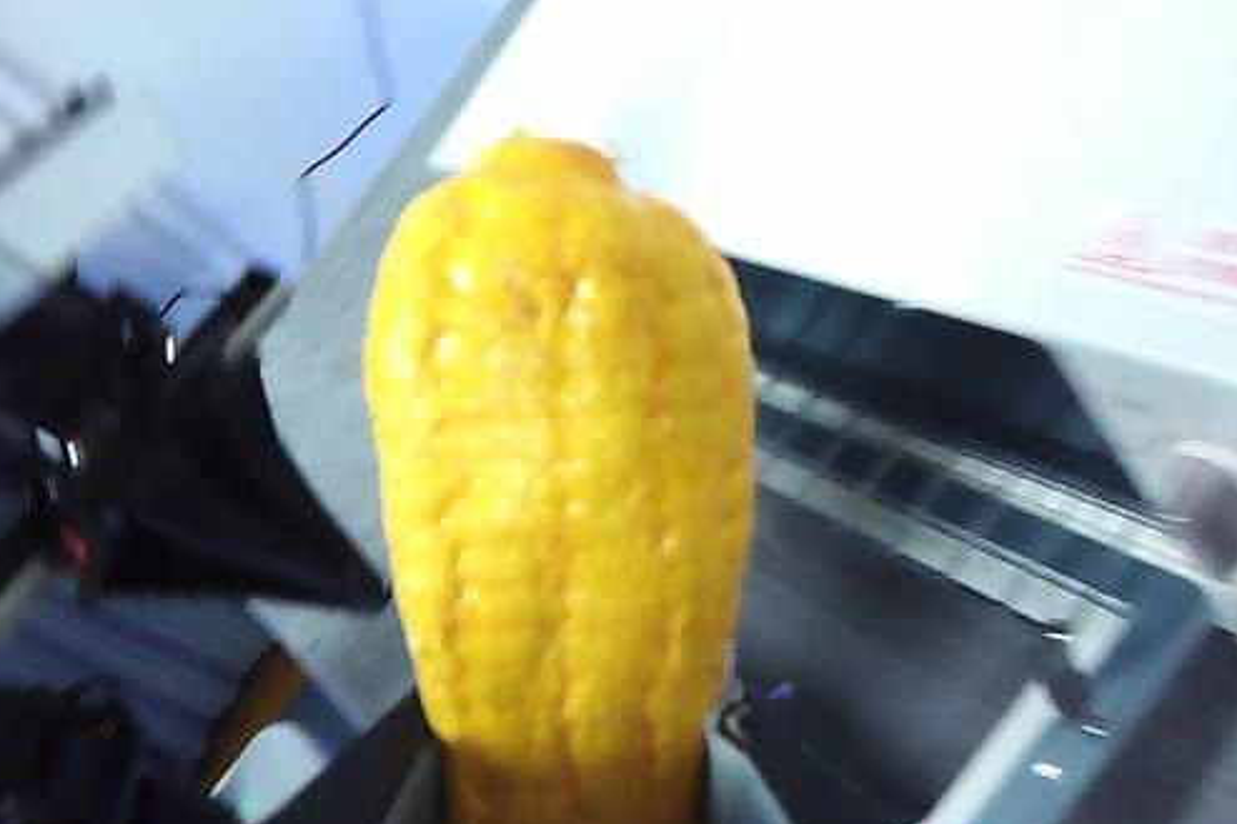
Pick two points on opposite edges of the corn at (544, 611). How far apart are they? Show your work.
Real size ≈ 3.3 cm
Endpoints: (404, 626), (738, 592)
Apparent size = √((738 − 404)² + (626 − 592)²) = 336 px
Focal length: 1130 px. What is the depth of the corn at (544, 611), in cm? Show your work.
Depth = focal length × real size / apparent size = 1130 × 3.3 / 336 = 11.1 cm
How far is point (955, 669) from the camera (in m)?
0.45
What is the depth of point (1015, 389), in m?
0.49
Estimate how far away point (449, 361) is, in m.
0.10
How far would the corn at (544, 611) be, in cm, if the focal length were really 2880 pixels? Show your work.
Depth = focal length × real size / apparent size = 2880 × 3.3 / 336 = 28.3 cm
